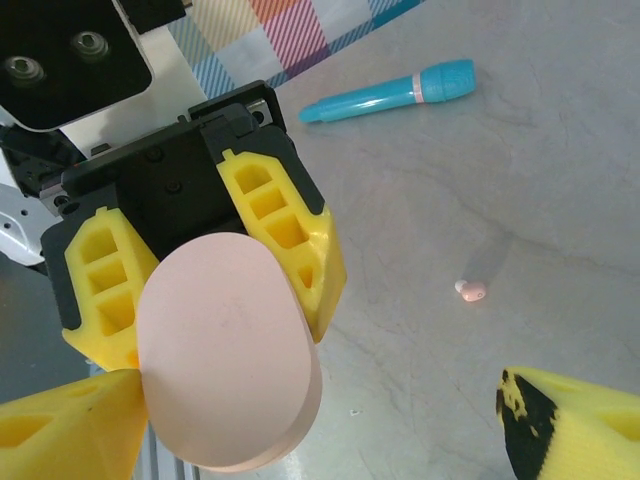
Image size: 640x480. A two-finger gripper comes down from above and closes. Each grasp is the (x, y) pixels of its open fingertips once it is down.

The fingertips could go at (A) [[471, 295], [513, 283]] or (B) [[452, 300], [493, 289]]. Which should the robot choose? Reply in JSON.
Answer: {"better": "B", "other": "finger_hits_object"}

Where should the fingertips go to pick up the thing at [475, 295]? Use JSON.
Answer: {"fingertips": [[464, 260], [476, 327]]}

